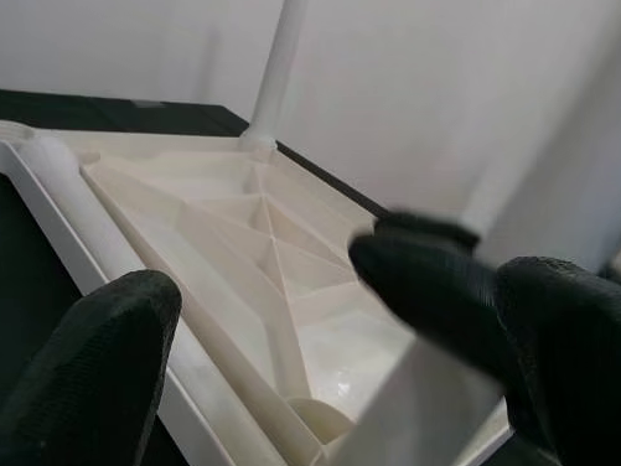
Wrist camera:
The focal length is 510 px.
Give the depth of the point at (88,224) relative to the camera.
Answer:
Approximately 34.9 cm
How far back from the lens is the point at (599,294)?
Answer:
Approximately 7.6 cm
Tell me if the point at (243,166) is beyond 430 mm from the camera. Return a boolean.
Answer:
True
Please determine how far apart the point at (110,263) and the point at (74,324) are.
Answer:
Approximately 26.5 cm
